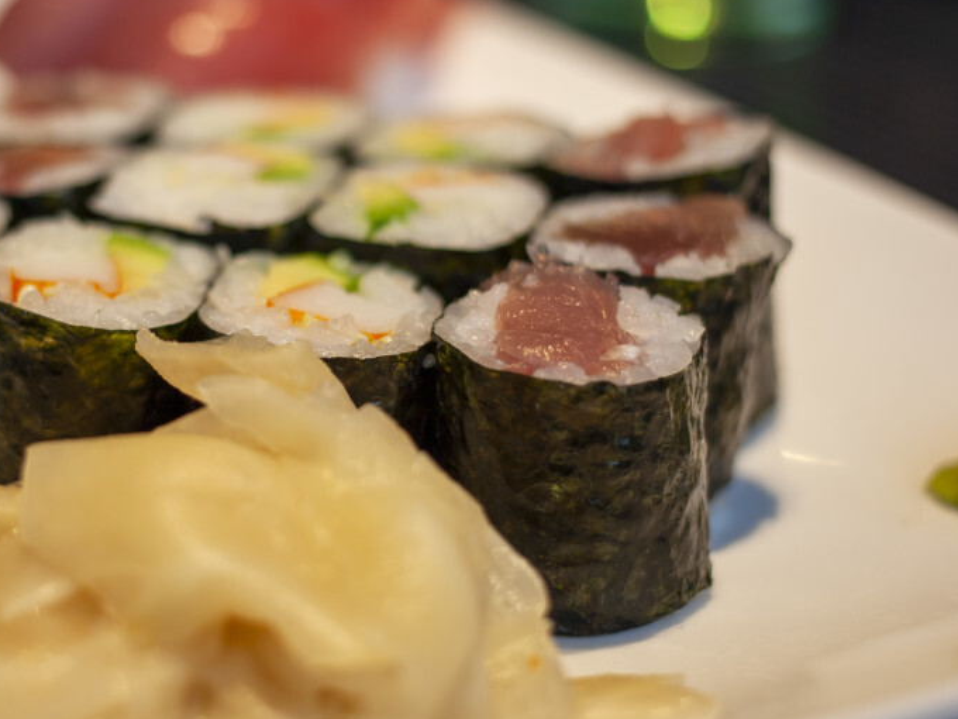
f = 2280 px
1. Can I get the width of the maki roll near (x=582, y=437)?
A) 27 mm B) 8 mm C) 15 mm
A) 27 mm
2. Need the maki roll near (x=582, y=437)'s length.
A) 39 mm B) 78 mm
A) 39 mm
